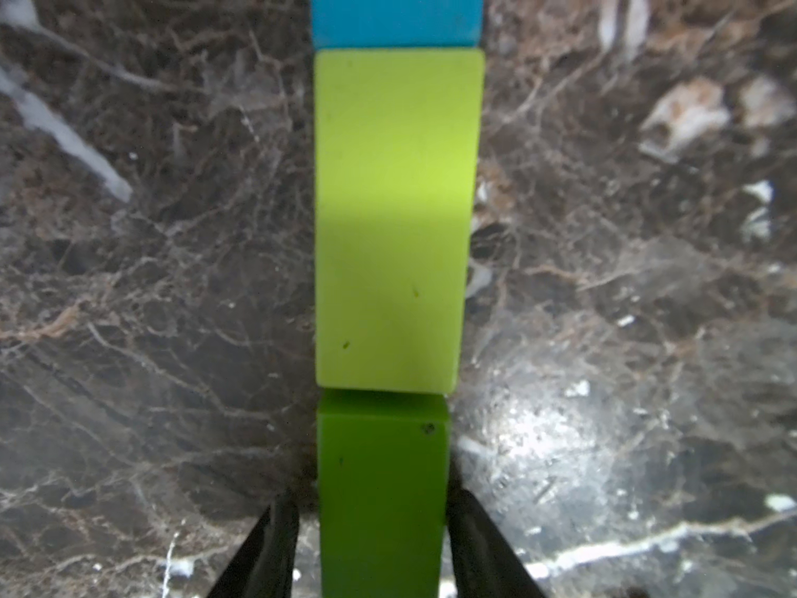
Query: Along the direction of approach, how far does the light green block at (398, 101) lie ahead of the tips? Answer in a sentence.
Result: Projected onto the approach axis, the distance from the fingertips to the light green block at (398, 101) comes to 9 mm.
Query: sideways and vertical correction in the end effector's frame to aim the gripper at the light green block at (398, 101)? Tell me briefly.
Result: Move the gripper 5 mm right and 90 mm up.
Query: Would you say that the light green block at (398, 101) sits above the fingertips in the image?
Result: Yes.
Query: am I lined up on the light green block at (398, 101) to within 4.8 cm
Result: no
